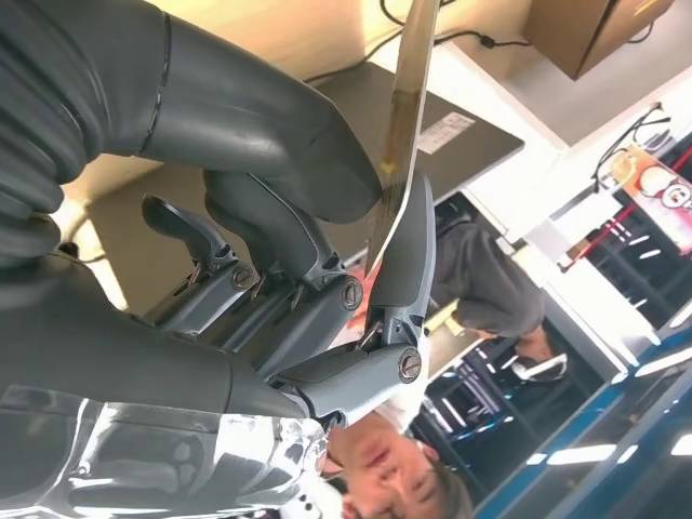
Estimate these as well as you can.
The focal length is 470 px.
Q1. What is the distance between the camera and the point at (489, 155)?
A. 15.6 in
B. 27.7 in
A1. A.

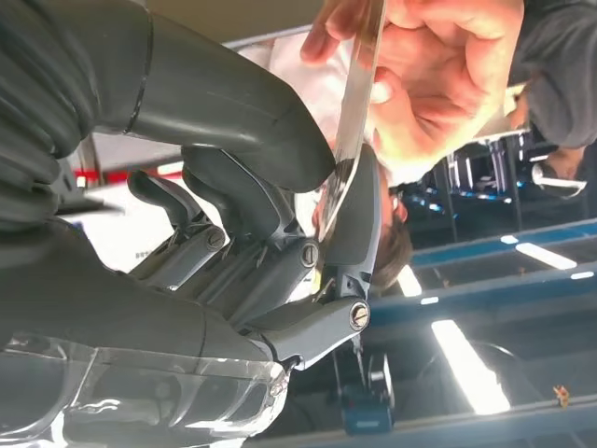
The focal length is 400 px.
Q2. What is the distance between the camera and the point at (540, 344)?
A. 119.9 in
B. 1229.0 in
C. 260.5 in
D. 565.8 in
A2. A.

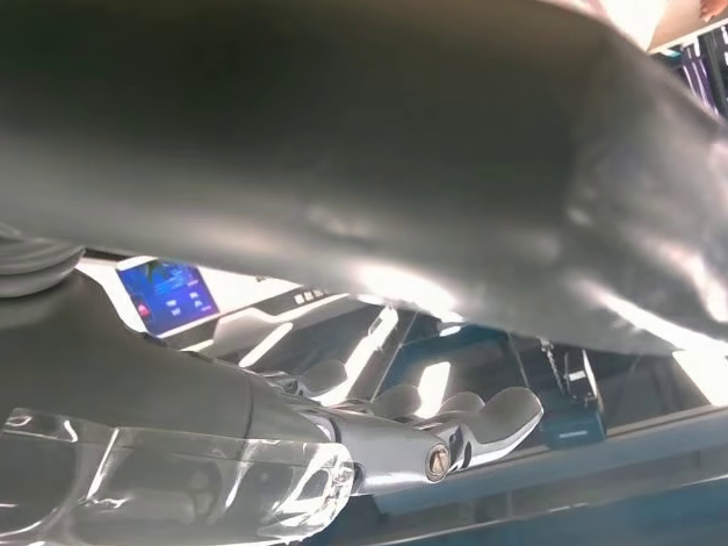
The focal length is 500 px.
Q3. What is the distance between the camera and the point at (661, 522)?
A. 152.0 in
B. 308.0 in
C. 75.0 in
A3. C.

